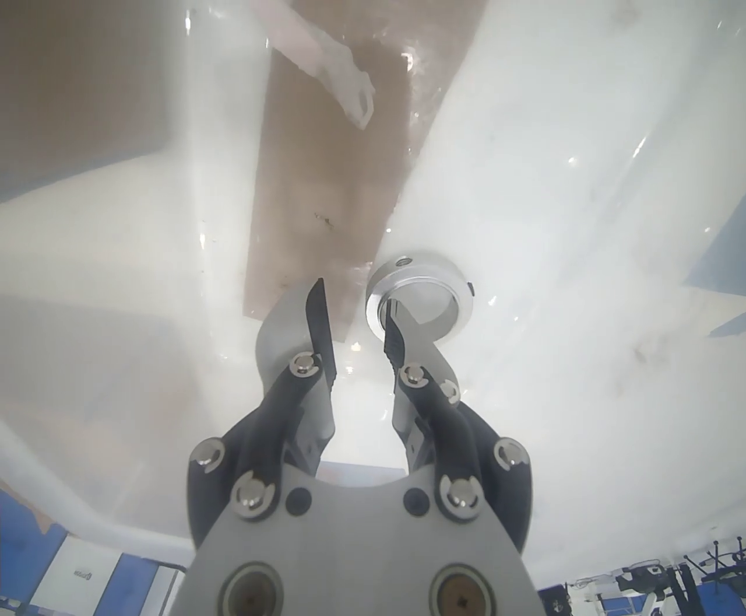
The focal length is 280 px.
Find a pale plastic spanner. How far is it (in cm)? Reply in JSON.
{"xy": [337, 59], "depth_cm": 8.9}
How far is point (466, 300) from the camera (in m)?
0.13
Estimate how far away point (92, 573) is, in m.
2.49
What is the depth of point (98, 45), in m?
0.07
